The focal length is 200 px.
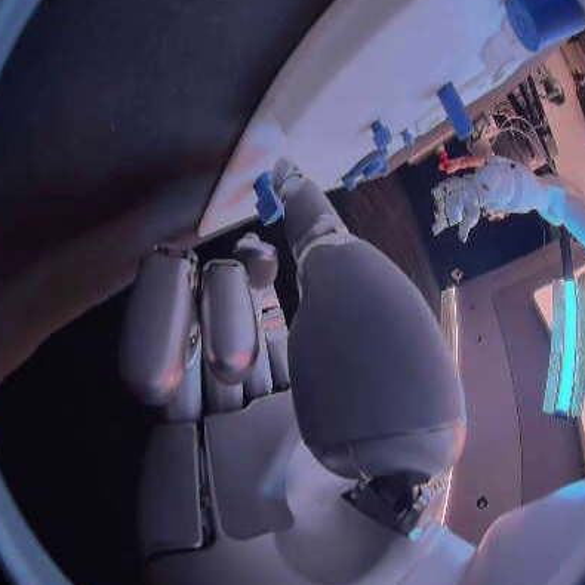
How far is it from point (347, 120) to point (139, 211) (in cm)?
11.9

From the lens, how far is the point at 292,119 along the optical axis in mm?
71

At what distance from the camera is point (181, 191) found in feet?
0.32

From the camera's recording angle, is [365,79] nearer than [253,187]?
Yes

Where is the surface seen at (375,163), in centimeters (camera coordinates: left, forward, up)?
(-11.8, 24.7, 14.7)

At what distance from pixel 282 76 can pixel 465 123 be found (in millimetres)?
143

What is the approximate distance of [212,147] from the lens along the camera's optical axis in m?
0.08

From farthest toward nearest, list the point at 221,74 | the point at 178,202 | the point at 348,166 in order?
the point at 348,166, the point at 178,202, the point at 221,74

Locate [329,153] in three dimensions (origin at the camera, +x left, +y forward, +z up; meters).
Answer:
(-0.033, 0.162, 0.101)

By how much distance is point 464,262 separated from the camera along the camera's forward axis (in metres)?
2.08

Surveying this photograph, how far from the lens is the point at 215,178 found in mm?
109

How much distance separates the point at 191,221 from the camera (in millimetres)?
136

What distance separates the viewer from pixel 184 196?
0.341ft

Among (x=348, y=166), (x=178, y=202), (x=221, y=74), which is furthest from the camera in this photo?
(x=348, y=166)

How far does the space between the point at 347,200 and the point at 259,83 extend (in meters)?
1.14

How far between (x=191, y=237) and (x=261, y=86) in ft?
0.41

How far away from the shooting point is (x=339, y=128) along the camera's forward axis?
0.09 metres

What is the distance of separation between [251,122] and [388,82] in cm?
6.9

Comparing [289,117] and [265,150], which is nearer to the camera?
[289,117]

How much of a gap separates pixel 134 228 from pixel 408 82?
17.0 cm

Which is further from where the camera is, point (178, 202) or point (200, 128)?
point (178, 202)

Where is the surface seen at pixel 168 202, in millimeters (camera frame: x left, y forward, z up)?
(72, 98, 40)

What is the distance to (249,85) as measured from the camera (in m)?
0.06
